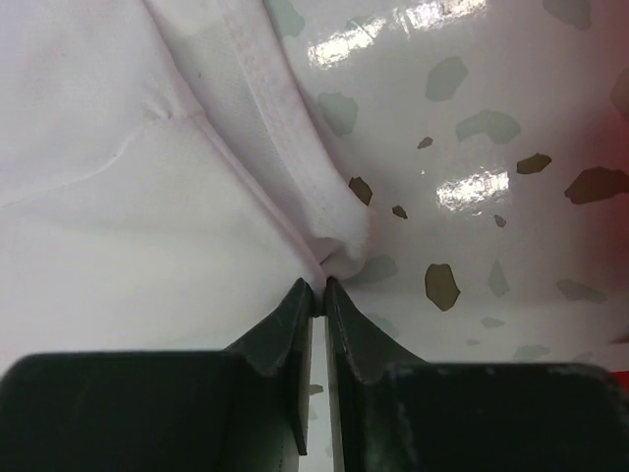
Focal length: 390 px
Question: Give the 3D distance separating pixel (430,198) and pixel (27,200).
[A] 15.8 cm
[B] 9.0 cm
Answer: [A] 15.8 cm

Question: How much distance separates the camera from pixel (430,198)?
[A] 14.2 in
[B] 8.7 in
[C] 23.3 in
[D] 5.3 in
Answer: [D] 5.3 in

